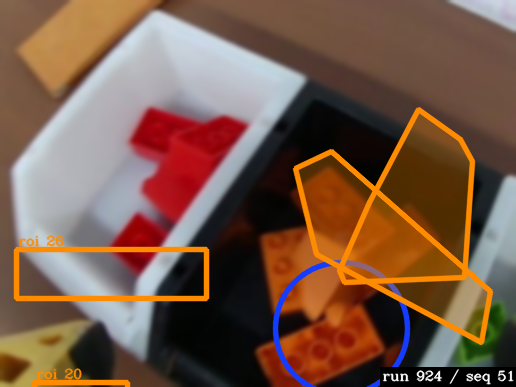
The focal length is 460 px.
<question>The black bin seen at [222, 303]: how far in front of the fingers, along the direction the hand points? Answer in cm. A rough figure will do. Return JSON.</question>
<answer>{"estimate_cm": 12}</answer>
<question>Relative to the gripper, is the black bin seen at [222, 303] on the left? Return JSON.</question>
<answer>{"estimate": true}</answer>
